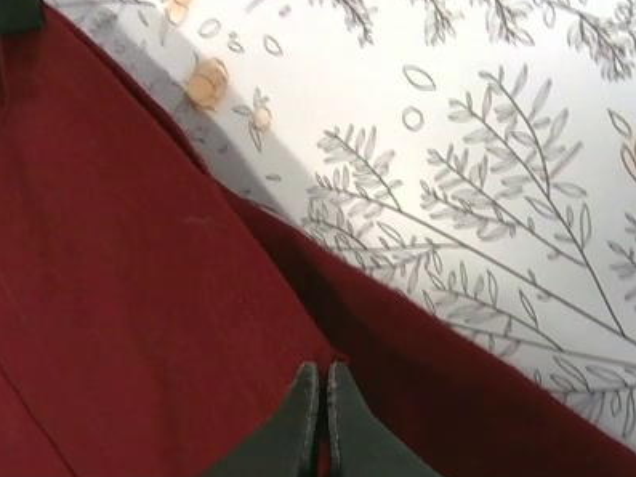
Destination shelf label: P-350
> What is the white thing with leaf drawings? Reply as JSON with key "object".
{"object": "floral tablecloth"}
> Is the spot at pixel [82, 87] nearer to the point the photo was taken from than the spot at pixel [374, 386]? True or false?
false
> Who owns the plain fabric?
Can't tell from the photo.
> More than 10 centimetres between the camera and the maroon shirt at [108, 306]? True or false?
true
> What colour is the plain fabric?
Dark red
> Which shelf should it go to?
It should go to shelf P-350.
